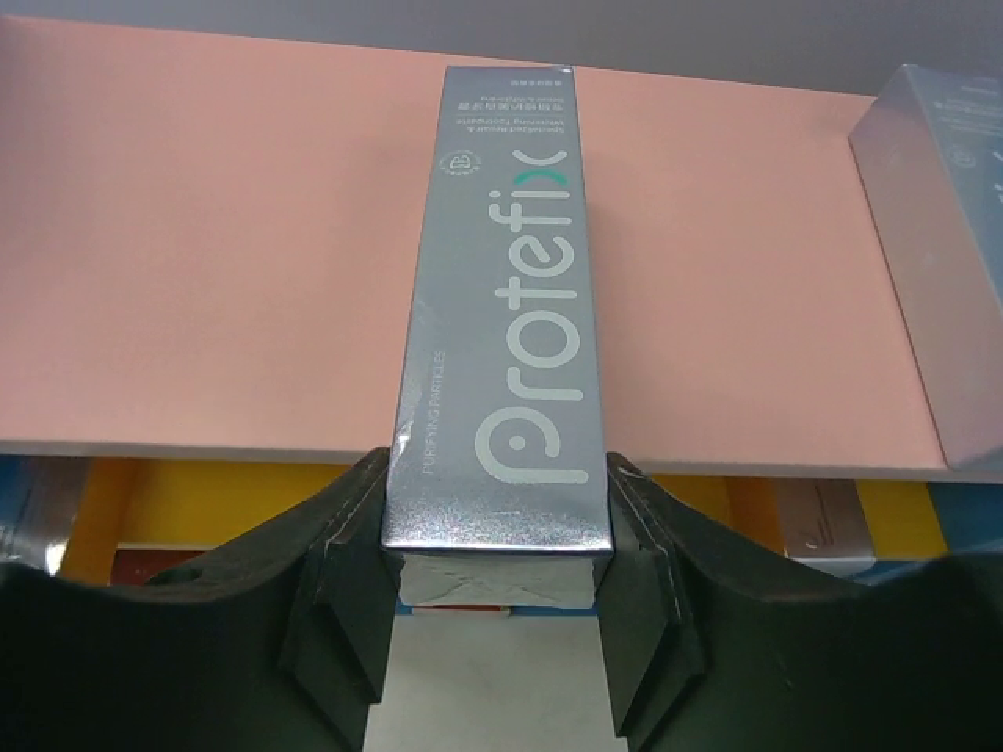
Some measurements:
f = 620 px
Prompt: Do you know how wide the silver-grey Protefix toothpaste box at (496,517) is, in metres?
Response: around 0.042 m

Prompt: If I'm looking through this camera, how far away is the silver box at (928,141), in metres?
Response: around 0.245 m

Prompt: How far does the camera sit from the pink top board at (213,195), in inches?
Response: around 9.3 in

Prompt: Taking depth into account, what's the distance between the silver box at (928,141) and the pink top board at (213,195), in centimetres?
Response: around 28.4 cm

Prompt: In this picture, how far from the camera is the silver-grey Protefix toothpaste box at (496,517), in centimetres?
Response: around 11.4 cm

